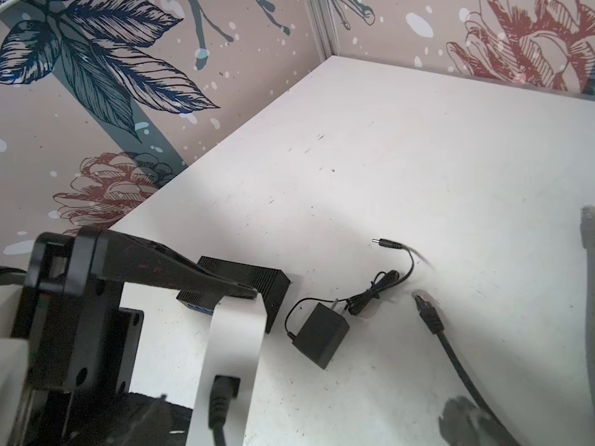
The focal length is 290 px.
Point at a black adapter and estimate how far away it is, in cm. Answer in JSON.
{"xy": [320, 336], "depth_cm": 27.7}
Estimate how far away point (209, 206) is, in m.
0.519
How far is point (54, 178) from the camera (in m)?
0.572
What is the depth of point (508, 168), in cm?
33.9
